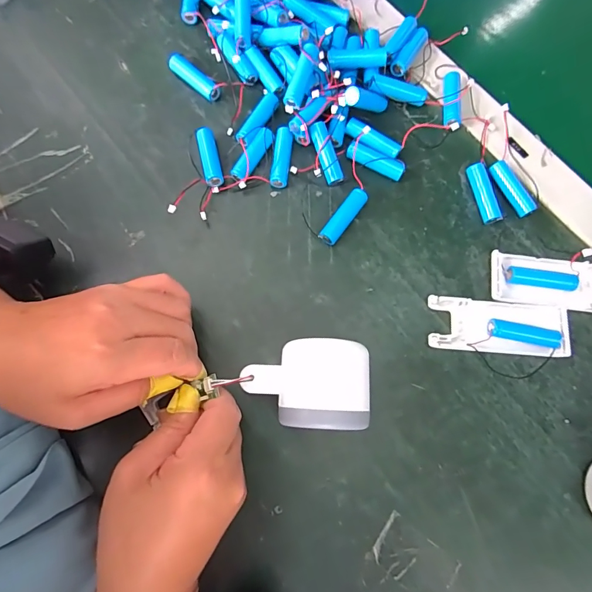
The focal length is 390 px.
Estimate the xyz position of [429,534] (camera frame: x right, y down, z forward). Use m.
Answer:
(0.092, 0.164, 0.266)

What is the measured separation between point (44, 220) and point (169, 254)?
0.341 feet

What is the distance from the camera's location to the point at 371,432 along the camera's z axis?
281mm

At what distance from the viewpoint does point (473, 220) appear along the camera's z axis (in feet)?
1.068

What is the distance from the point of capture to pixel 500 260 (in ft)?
1.005

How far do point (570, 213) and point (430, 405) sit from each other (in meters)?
0.205

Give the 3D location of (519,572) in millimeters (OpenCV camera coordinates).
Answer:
(151, 187, 260)

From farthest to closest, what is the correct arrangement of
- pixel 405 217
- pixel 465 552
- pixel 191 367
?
pixel 405 217
pixel 465 552
pixel 191 367

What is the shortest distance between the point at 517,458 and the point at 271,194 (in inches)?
10.90

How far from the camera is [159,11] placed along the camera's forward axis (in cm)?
36.1

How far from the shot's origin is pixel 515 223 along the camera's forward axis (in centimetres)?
32.2

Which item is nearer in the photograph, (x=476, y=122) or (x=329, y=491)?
(x=329, y=491)

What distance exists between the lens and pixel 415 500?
270mm

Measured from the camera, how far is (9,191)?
12.48 inches

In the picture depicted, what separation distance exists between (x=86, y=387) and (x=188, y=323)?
0.069 m

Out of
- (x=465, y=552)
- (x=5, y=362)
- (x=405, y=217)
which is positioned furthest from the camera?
(x=405, y=217)

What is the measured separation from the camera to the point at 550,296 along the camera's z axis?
0.304m

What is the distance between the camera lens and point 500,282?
0.994ft

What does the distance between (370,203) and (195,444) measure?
23.0 centimetres

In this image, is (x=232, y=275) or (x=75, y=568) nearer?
(x=75, y=568)

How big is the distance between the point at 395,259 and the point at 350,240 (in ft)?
0.131

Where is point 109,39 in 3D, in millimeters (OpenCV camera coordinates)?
(-169, -233, 351)

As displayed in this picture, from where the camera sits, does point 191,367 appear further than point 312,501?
No
